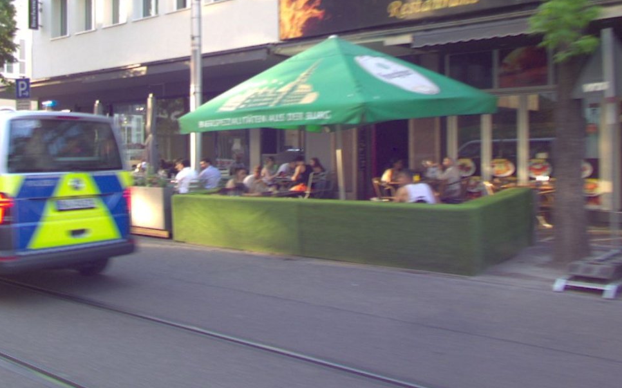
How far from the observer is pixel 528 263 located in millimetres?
9040

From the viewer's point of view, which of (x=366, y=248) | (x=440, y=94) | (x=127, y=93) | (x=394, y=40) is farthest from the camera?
(x=127, y=93)

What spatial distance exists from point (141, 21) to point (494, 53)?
1118 cm

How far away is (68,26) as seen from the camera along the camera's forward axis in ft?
73.8

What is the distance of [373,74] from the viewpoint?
9.70 metres

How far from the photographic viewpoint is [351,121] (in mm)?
8667

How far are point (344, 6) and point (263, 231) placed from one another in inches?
201

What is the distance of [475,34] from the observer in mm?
10975

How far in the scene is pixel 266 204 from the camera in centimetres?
1002

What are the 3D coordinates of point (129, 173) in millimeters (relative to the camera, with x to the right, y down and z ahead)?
(-1918, -203, 6609)

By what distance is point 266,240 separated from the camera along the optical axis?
1002 centimetres

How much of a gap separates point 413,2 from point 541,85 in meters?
3.16

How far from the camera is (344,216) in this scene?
362 inches

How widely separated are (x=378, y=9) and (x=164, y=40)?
8951mm

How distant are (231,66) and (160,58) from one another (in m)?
4.52

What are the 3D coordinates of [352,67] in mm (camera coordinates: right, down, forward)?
(611, -1843, 9623)

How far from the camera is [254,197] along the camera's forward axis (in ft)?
34.2

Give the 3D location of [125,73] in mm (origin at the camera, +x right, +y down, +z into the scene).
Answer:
(-4960, -3143, 16602)

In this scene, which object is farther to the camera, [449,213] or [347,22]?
[347,22]

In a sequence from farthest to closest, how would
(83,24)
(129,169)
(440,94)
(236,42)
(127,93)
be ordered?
(83,24)
(127,93)
(236,42)
(440,94)
(129,169)

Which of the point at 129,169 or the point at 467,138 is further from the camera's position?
the point at 467,138

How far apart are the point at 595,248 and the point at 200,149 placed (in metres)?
8.24

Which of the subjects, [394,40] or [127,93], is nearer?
[394,40]
